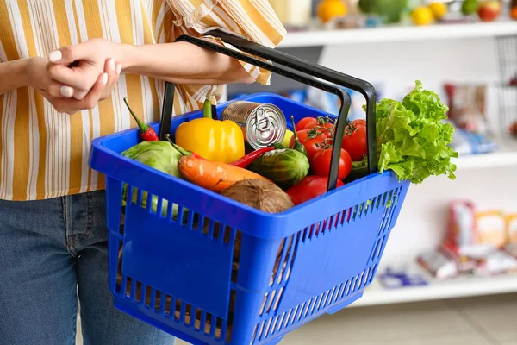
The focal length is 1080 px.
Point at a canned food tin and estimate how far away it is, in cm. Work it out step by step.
Location: (258, 122)
Edge pixels: (226, 108), (284, 134)
Size in the image = sqrt((284 - 226)**2 + (134 - 108)**2) = 64 px
Real size ~ 10.5 cm
Depth = focal length * real size / size in the image = 1080 * 10.5 / 64 = 177.2 cm
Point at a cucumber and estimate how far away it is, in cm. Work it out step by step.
Location: (282, 166)
Edge pixels: (249, 165), (308, 168)
Size in the image = sqrt((308 - 249)**2 + (168 - 165)**2) = 59 px
Real size ~ 9.0 cm
Depth = focal length * real size / size in the image = 1080 * 9.0 / 59 = 164.7 cm
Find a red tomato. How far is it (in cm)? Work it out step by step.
Location: (309, 189)
Edge pixels: (289, 196), (338, 179)
Size in the image = sqrt((338 - 289)**2 + (196 - 179)**2) = 52 px
Real size ~ 7.7 cm
Depth = focal length * real size / size in the image = 1080 * 7.7 / 52 = 159.9 cm
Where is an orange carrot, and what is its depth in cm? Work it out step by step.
Location: (213, 173)
Edge pixels: (177, 167), (268, 180)
Size in the image = sqrt((268 - 177)**2 + (180 - 167)**2) = 92 px
Real size ~ 13.3 cm
Depth = focal length * real size / size in the image = 1080 * 13.3 / 92 = 156.1 cm
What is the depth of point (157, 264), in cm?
158.7
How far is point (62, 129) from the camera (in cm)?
171.0
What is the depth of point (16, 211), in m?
1.754
